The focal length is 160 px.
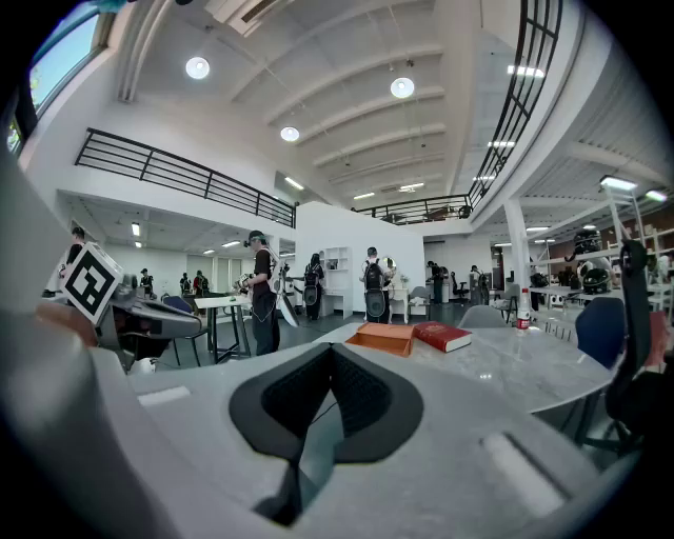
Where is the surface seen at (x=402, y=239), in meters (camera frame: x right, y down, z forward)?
(1.722, -0.646, 3.749)

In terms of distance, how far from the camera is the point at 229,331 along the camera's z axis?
271.2 cm

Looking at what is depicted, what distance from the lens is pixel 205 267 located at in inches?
285.09

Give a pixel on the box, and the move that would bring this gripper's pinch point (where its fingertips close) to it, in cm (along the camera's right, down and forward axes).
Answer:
(384, 338), offset (22.1, 25.3, 50.7)

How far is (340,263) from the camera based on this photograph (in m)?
4.405

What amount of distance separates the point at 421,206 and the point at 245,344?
21.099 feet

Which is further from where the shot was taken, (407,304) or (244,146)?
(244,146)

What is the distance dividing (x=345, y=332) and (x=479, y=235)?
643.0 cm

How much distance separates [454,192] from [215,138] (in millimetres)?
9679

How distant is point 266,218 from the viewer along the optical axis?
14.878ft

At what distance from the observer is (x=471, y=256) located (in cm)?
460.7

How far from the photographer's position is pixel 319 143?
548.6cm

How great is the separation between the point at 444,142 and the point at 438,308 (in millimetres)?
6192

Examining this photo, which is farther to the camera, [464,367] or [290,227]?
[290,227]

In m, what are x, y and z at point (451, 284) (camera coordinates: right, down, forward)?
(4.209, 0.695, 4.920)

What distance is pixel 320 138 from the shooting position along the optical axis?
523.1 cm

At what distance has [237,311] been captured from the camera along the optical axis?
1.806 m

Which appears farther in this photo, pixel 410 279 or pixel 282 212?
pixel 282 212
